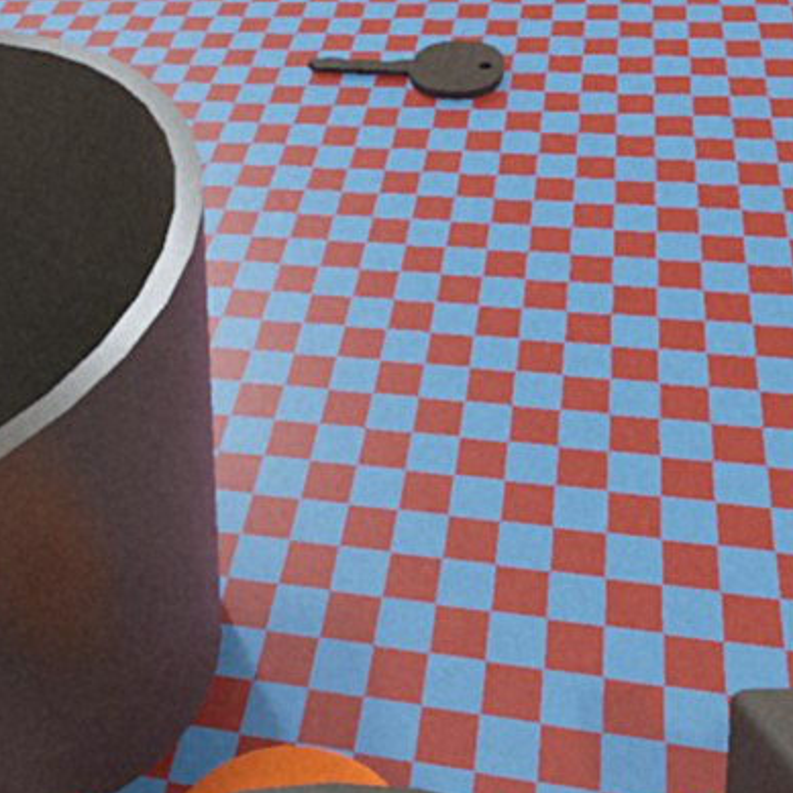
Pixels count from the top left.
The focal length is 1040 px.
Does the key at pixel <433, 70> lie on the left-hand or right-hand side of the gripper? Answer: Right
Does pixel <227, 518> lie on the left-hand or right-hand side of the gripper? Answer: Left
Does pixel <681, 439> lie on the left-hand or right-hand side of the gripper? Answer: Right
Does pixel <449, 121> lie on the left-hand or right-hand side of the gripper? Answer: Right
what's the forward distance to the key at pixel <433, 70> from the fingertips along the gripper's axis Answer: 20.5 centimetres
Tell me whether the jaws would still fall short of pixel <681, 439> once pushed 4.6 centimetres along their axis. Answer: Yes
